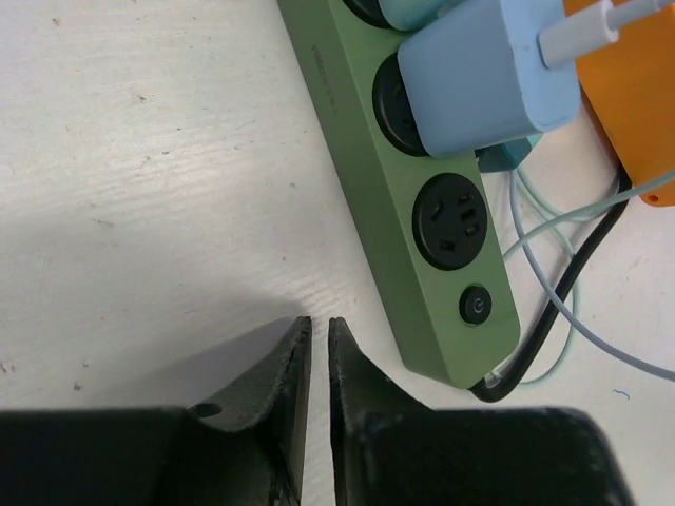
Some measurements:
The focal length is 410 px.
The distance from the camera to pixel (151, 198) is 13 cm.
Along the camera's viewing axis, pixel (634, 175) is 26 cm out.
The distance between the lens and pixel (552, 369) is 24 cm.
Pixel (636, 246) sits 28 cm from the camera.
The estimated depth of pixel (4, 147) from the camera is 11 cm.
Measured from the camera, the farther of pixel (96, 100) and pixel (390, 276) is pixel (390, 276).
